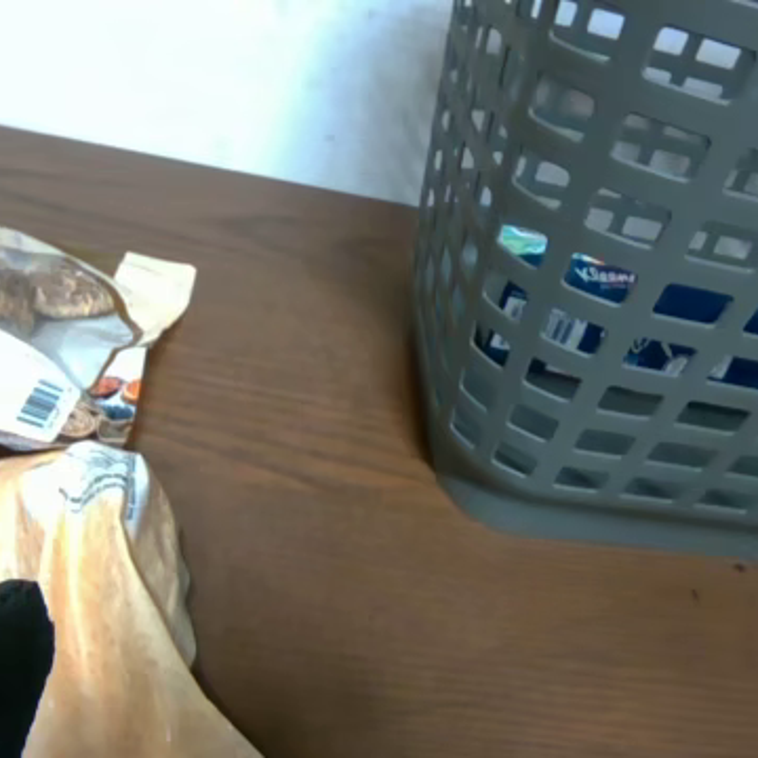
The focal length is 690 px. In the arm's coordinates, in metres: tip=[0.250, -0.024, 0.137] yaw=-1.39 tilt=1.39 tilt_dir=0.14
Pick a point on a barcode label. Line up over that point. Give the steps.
Barcode label: at (1, 386)
Where the gripper would land: below the image
Gap right in the image ≈ -0.125 m
Gap up in the image ≈ 0.160 m
Image right, in the arm's axes = (cos(yaw), sin(yaw)) = (cos(-1.39), sin(-1.39)) = (0.180, -0.984)
Image up, in the arm's axes = (-sin(yaw), cos(yaw)) = (0.984, 0.180)
Move = gap right · image right + gap up · image up = -0.125 · (0.180, -0.984) + 0.160 · (0.984, 0.180) = (0.135, 0.152) m
New position = tip + move = (0.250, -0.024) + (0.135, 0.152) = (0.385, 0.128) m
Length of the move = √(0.135² + 0.152²) = 0.203 m
Lined up before the move (within 0.02 m)? 0.203 ≥ 0.02, so no
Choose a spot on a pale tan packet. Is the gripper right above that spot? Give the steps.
Pale tan packet: at (66, 512)
Where the gripper would land: below the image
Gap right in the image ≈ -0.076 m
Gap up in the image ≈ 0.092 m
Image right, in the arm's axes = (cos(yaw), sin(yaw)) = (cos(-1.39), sin(-1.39)) = (0.180, -0.984)
Image up, in the arm's axes = (-sin(yaw), cos(yaw)) = (0.984, 0.180)
Move = gap right · image right + gap up · image up = -0.076 · (0.180, -0.984) + 0.092 · (0.984, 0.180) = (0.077, 0.091) m
New position = tip + move = (0.250, -0.024) + (0.077, 0.091) = (0.327, 0.067) m
Length of the move = √(0.077² + 0.091²) = 0.119 m
Lined up (within 0.02 m)? 0.119 ≥ 0.02, so no
